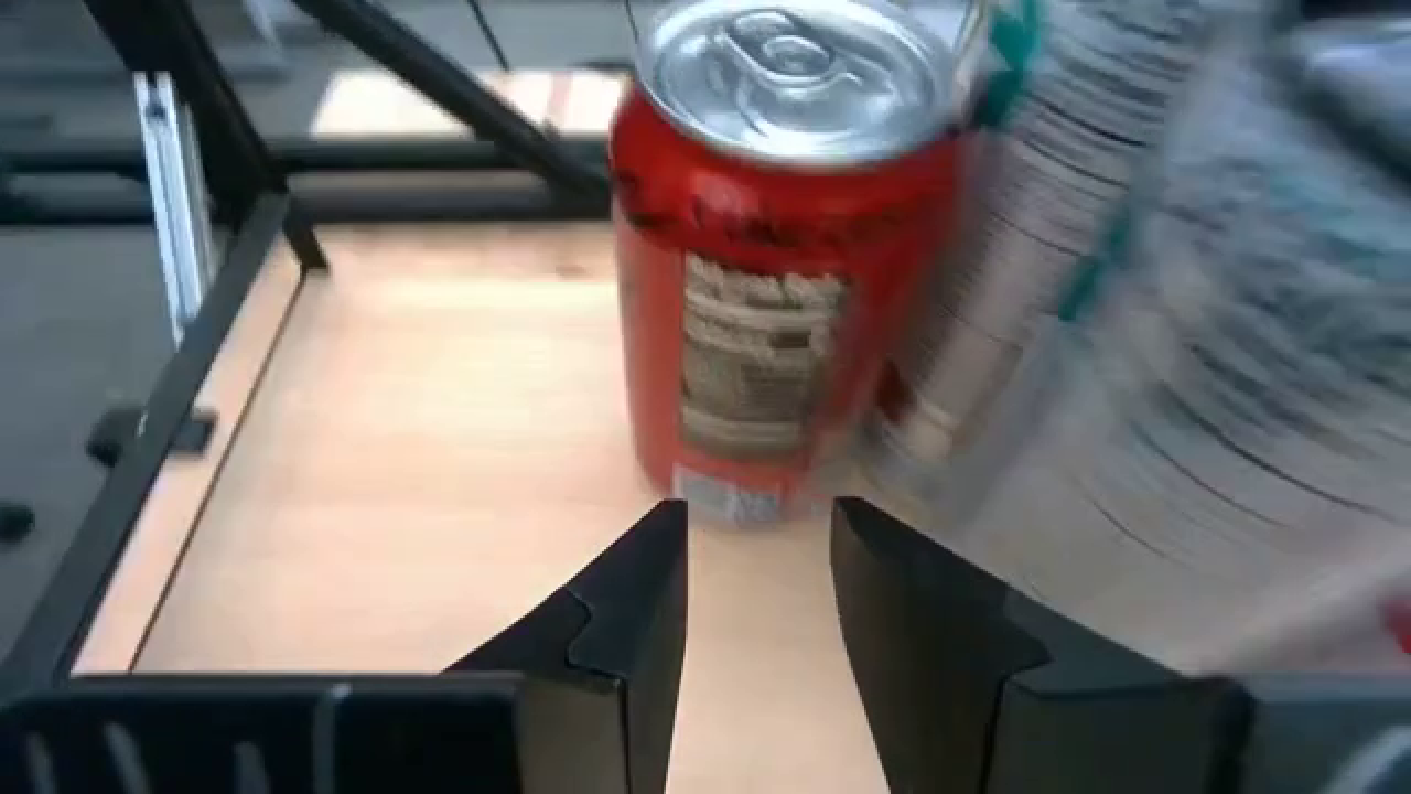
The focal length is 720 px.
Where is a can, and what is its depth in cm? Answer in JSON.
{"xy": [785, 142], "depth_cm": 11.2}
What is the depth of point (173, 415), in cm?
19.0
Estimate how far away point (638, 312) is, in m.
0.145
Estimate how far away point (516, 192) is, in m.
0.481
